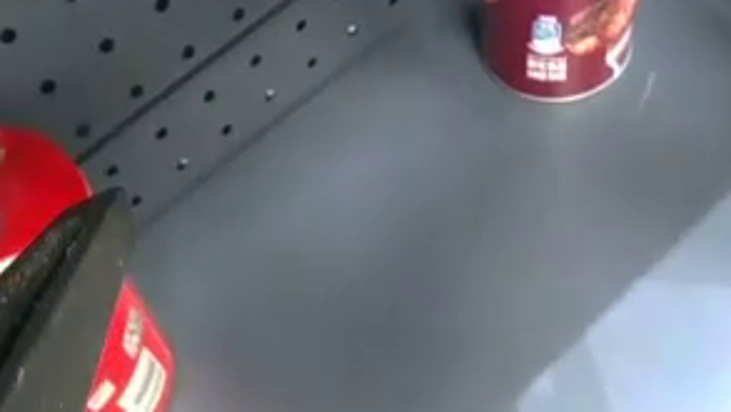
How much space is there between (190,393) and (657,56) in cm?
24.3

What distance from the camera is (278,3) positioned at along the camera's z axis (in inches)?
13.15

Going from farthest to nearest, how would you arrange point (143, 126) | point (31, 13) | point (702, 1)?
point (702, 1) → point (143, 126) → point (31, 13)

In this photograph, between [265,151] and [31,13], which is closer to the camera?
[31,13]

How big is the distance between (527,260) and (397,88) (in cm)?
10.2

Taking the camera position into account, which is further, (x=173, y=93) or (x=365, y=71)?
(x=365, y=71)

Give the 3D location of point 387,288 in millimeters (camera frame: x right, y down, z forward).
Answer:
(8, 32, 327)

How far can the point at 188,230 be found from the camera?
35.5 cm

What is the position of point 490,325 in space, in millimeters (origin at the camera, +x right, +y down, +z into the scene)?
(47, 45, 313)

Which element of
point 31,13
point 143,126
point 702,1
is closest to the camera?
point 31,13

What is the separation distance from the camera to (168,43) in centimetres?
31.1

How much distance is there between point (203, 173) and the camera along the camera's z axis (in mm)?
364

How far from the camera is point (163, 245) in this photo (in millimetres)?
353

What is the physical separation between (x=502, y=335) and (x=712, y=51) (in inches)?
6.36

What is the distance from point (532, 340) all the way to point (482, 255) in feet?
0.133

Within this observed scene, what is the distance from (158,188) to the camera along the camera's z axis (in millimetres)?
351

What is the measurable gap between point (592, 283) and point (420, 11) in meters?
0.156

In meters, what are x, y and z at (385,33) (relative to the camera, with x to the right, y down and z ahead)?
(0.009, -0.079, 0.389)

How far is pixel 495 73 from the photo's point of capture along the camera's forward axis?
0.368 metres

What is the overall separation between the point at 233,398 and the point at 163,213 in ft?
0.303

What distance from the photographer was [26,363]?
0.289ft

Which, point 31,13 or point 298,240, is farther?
point 298,240

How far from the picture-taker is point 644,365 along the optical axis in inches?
11.67
